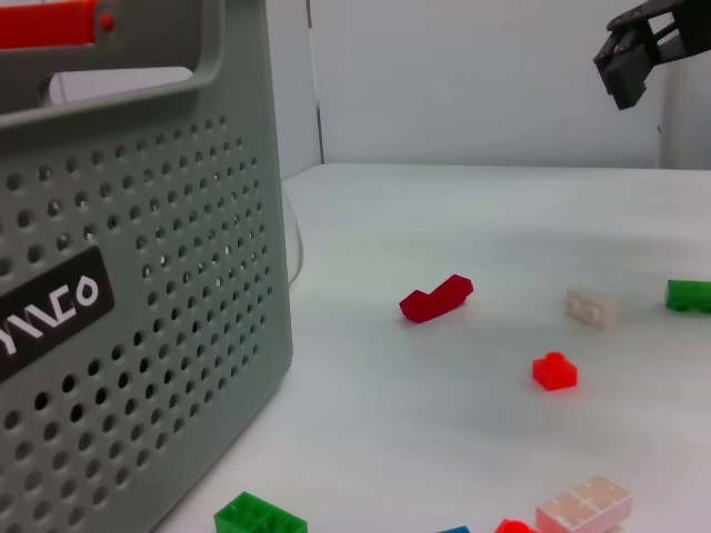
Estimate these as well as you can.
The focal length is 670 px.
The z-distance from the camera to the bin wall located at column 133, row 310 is 0.226m.
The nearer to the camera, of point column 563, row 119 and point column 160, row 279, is point column 160, row 279.
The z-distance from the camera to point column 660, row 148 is 0.741m.
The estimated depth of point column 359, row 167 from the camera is 0.841m.
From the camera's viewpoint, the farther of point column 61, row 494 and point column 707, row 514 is point column 707, row 514.
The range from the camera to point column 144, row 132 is 0.225m.
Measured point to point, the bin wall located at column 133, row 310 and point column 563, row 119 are 0.648m apart.
